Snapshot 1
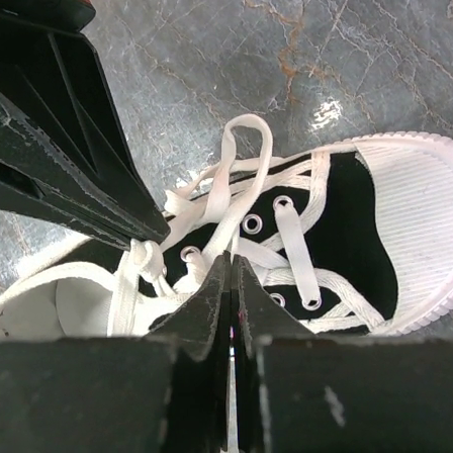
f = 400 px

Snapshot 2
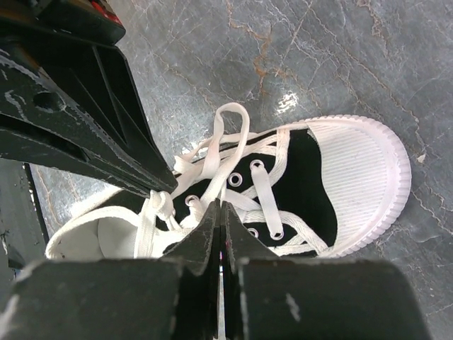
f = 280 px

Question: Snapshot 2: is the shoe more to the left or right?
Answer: Right

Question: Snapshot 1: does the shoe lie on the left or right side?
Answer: Right

